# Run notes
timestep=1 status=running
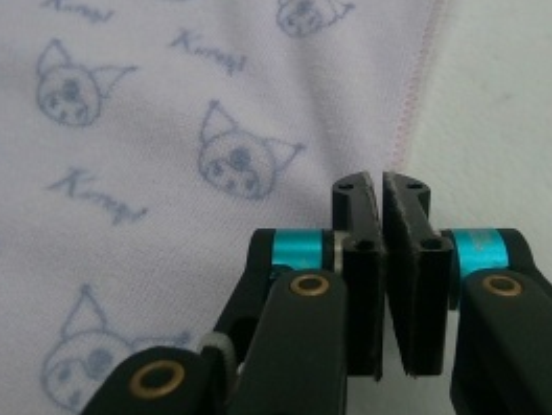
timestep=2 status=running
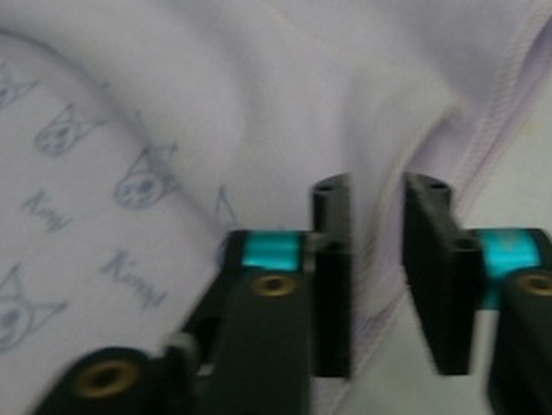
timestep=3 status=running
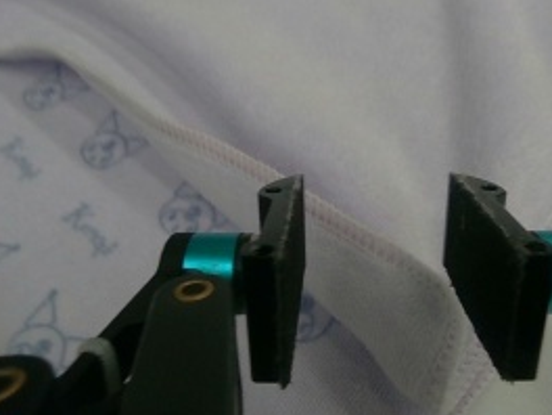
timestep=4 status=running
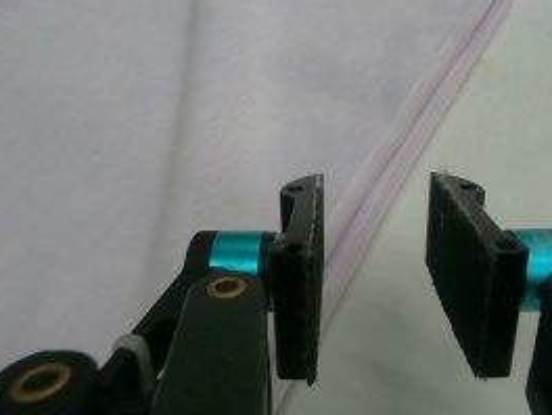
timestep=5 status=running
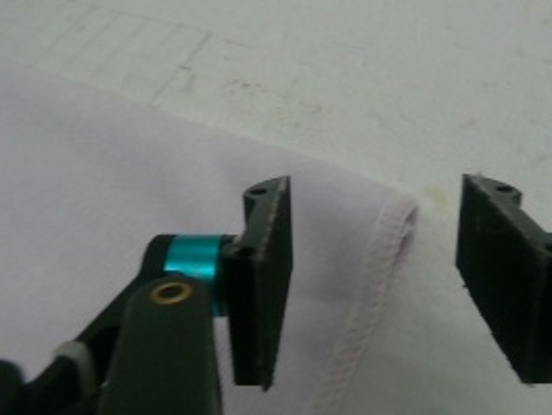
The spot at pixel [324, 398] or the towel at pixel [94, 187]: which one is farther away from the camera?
The more distant is the towel at pixel [94, 187].

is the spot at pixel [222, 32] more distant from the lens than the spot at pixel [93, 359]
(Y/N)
Y.

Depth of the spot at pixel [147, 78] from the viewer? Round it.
Estimated at 21 centimeters.

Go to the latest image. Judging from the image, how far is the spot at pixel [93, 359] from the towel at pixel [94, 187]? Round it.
I'd say 12 centimeters.

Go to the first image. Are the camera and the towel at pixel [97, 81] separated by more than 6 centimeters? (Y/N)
Y.

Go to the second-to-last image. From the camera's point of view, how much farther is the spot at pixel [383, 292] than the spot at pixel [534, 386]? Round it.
Around 6 centimeters deeper.

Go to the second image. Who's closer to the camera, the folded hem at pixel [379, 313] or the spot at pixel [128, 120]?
Looks like the folded hem at pixel [379, 313].

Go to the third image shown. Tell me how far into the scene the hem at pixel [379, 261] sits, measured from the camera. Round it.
About 11 centimeters from the camera.

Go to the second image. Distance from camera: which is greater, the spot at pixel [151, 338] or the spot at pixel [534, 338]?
I think the spot at pixel [151, 338].

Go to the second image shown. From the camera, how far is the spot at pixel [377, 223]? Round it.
The camera is 12 centimeters from the spot at pixel [377, 223].

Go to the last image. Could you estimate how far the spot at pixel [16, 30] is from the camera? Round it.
Roughly 25 centimeters from the viewpoint.

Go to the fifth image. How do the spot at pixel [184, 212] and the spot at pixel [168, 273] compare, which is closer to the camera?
Pretty sure it's the spot at pixel [168, 273].

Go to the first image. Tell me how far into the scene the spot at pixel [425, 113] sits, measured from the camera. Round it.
I'd say 13 centimeters.

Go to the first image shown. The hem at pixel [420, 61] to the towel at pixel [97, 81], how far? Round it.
10 centimeters

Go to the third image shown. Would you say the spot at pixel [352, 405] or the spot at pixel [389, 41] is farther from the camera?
The spot at pixel [389, 41] is farther.

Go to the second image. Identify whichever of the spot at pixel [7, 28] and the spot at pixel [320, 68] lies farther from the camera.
the spot at pixel [7, 28]

